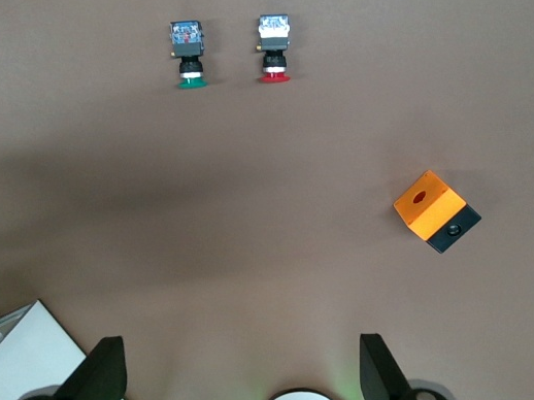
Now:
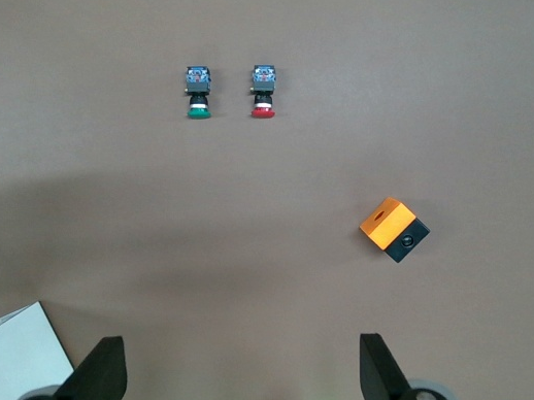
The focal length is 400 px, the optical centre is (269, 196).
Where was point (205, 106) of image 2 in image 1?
[200, 74]
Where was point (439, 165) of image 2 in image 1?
[493, 129]
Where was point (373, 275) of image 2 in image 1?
[407, 254]
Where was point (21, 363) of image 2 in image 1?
[32, 375]
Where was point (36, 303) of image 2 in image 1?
[37, 303]
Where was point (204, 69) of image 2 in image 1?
[194, 24]
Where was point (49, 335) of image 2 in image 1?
[58, 333]
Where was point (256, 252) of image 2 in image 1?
[273, 237]
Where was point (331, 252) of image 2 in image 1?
[359, 233]
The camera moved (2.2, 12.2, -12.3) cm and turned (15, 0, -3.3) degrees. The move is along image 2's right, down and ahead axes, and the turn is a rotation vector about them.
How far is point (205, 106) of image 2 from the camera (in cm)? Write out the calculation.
In image 1: (200, 74)
Lens distortion: small
Without the rotation = (200, 74) rotated by (-15, 0, 3.3) degrees = (207, 179)
Disparity in y = 179 - 106 = 73 px
Pixels from centre = 179 - 196 = -17 px
Depth = (focal length · move down - pixels from centre · move ahead) / disparity = (400 · 12.2 - (-17) · (-12.3)) / 73 = (4880 - 209.1) / 73 = 4670.9 / 73 = 64.0 cm
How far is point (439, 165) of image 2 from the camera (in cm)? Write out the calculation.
In image 1: (493, 129)
Lens distortion: small
Without the rotation = (493, 129) rotated by (-15, 0, 3.3) degrees = (492, 247)
Disparity in y = 247 - 165 = 82 px
Pixels from centre = 247 - 196 = 51 px
Depth = (focal length · move down - pixels from centre · move ahead) / disparity = (400 · 12.2 - 51 · (-12.3)) / 82 = (4880 - (-627.3)) / 82 = 5507.3 / 82 = 67.2 cm
